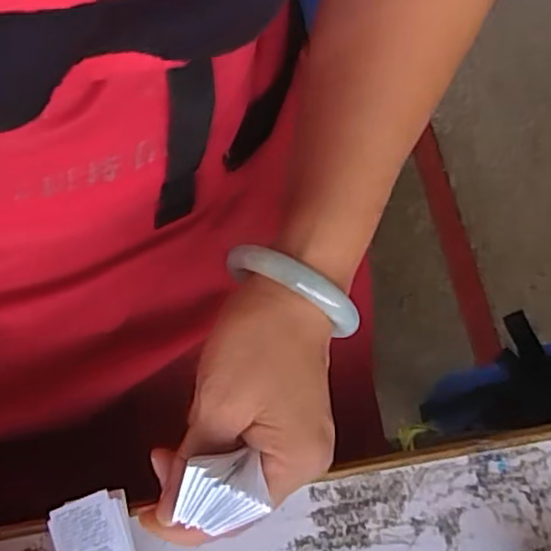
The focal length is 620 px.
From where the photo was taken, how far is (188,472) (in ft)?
0.815

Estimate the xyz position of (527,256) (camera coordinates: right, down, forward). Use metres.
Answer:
(0.440, -0.030, 1.220)

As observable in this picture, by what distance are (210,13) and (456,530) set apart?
282 mm

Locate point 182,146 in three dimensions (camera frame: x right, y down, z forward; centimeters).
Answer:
(-5.0, -6.5, 31.2)

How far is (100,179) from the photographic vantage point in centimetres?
29.2

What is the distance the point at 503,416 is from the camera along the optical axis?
783 mm

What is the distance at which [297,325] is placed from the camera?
27.7cm

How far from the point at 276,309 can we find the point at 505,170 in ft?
3.718

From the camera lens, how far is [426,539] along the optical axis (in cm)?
33.7

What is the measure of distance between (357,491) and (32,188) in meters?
0.229

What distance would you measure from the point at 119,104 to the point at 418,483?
0.247 meters

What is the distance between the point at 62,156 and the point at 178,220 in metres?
0.101

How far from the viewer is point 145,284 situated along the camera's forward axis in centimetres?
36.3

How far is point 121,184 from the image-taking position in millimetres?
305

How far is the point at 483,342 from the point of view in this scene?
3.830ft

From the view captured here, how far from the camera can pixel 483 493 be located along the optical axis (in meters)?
0.348

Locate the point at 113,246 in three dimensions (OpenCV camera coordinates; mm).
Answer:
(-94, -16, 340)
